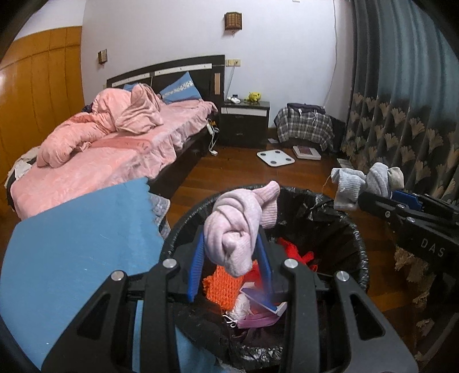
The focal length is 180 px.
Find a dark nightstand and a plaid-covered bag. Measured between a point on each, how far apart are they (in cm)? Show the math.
Dark nightstand: pixel (244, 123), depth ~ 167.9 cm
Plaid-covered bag: pixel (303, 126), depth ~ 165.9 cm
Difference across the image ~ 63.3 cm
Depth difference = 167.9 - 165.9 = 2.0 cm
Straight-line distance = sqrt(difference across the image**2 + depth difference**2) = sqrt(63.3**2 + 2.0**2) = 63.3 cm
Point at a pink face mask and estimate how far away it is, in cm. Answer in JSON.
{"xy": [255, 321], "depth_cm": 25.7}
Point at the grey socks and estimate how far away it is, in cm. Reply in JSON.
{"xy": [364, 183], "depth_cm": 12.7}
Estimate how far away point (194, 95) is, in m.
1.677
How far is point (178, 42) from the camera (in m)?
1.563
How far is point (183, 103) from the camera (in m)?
1.586
